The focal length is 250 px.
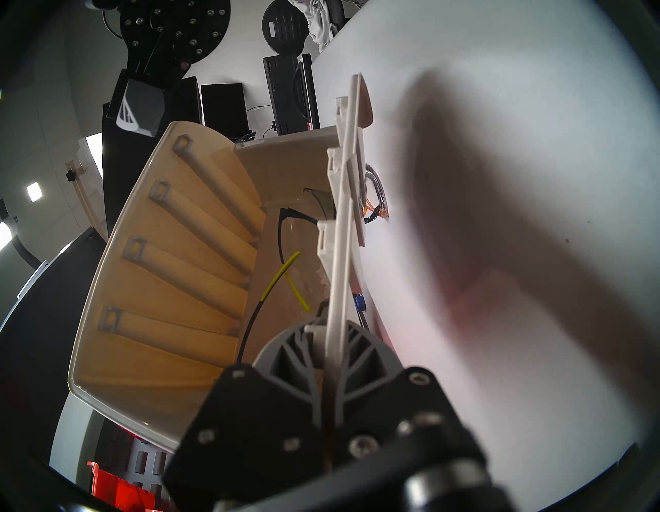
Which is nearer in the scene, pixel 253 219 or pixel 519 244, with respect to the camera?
pixel 519 244

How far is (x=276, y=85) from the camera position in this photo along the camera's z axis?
0.916m

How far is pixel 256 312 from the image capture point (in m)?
0.271

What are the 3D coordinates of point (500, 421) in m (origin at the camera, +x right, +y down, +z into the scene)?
(0.119, 0.114, 0.149)

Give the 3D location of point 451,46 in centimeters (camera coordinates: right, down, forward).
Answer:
(7.3, -12.5, 12.5)

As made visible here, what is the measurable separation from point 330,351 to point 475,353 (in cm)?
14.2

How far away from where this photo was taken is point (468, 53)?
0.115 m

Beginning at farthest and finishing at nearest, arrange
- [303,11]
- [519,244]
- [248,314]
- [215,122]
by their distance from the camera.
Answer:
[215,122]
[303,11]
[248,314]
[519,244]

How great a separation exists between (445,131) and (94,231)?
114.7cm

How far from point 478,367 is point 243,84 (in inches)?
100.46

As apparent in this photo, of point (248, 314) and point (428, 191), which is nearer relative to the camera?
point (428, 191)

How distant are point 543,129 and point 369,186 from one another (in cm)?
29.4

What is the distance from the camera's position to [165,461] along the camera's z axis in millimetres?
421

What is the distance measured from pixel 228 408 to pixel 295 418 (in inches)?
0.74

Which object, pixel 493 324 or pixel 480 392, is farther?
pixel 480 392

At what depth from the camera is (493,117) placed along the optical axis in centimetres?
11.4

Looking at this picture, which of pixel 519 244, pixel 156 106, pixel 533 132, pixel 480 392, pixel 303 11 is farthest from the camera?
pixel 303 11

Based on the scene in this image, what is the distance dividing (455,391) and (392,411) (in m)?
0.206

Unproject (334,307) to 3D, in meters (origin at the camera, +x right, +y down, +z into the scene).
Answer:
(0.002, 0.020, 0.101)

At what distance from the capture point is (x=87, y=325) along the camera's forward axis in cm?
13.5

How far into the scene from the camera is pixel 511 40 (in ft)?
0.274

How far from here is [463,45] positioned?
0.380ft

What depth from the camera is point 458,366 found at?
20.7 centimetres
